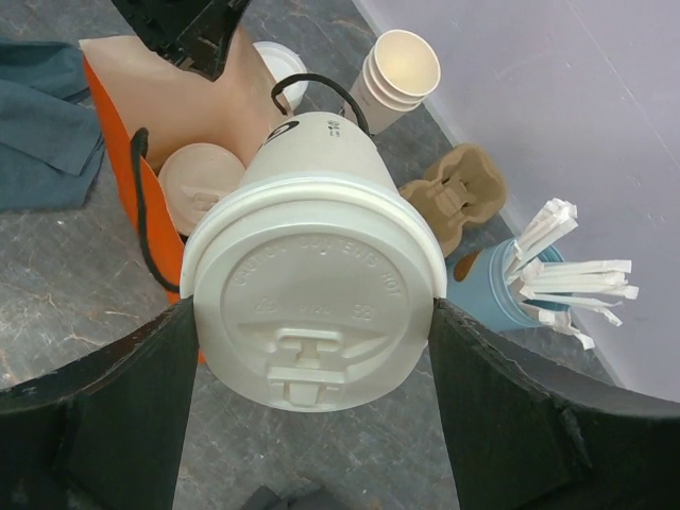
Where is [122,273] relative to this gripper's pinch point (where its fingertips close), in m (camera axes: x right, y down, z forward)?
(-0.230, 0.003, 0.343)

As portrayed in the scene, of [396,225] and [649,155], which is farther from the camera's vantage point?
[649,155]

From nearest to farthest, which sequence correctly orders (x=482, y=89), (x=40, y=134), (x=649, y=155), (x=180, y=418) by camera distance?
(x=180, y=418)
(x=40, y=134)
(x=649, y=155)
(x=482, y=89)

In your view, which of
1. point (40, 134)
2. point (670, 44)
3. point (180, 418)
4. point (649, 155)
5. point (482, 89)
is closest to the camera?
point (180, 418)

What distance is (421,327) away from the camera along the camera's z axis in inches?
5.71

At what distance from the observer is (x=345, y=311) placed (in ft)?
0.465

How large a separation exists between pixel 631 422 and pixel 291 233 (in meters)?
0.089

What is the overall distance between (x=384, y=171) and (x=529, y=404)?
108mm

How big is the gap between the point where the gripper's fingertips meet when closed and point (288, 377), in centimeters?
2.5

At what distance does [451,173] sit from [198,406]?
45.3 centimetres

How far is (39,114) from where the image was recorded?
46.9 cm

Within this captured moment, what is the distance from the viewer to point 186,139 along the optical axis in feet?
1.316

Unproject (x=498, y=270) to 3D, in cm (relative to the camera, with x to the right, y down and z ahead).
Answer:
(17.5, 1.7, 51.6)

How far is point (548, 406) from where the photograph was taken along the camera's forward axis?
7.2 cm

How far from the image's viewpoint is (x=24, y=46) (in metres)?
0.481

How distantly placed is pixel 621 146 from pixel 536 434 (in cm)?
63.3

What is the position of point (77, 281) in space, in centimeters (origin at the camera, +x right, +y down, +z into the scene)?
(-27.9, 2.8, 47.2)

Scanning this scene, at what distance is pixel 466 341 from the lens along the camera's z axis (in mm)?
110

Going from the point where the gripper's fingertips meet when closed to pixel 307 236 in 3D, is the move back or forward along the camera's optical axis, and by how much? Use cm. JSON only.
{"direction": "back", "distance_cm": 2.2}

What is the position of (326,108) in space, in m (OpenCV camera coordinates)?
(-0.020, -0.210, 0.660)

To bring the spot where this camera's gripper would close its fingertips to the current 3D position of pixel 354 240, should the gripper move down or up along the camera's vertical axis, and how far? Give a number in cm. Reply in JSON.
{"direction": "up", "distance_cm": 2.1}

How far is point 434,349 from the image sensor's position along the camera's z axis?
140mm

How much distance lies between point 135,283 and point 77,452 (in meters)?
0.466

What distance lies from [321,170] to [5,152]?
0.473m

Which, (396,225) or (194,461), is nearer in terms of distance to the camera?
(396,225)

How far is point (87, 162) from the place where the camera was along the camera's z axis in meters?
0.498

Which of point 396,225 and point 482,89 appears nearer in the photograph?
point 396,225
